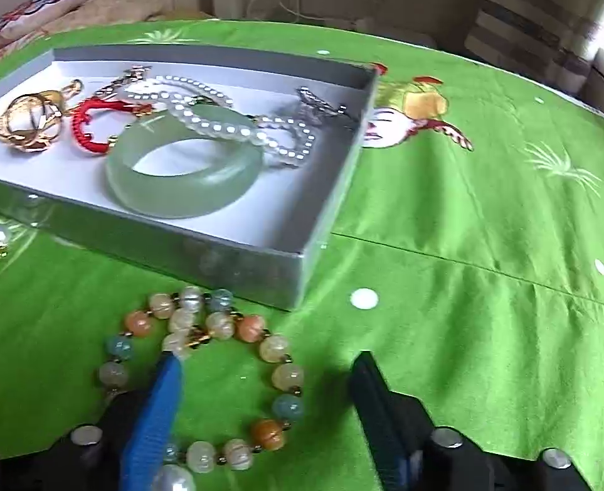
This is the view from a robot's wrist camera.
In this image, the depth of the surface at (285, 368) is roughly 0.122 meters.
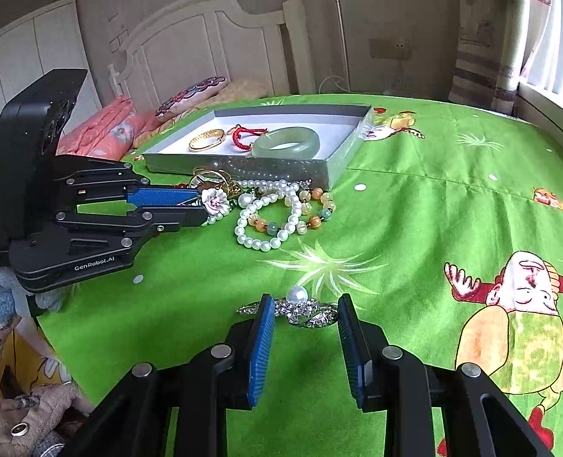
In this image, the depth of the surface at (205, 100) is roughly 1.022 meters.
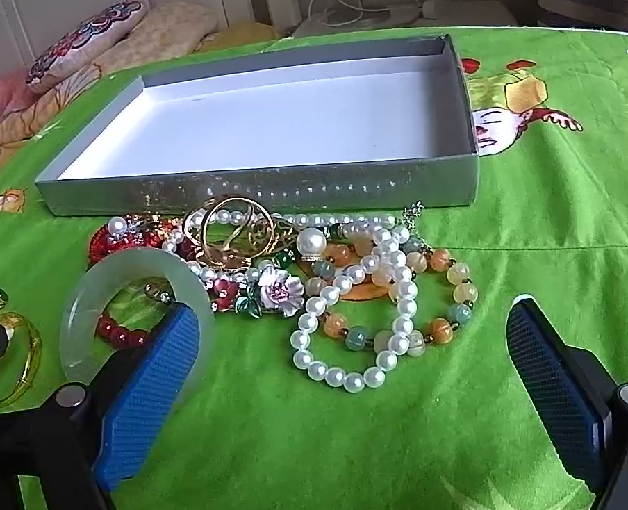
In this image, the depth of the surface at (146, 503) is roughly 0.136 meters.
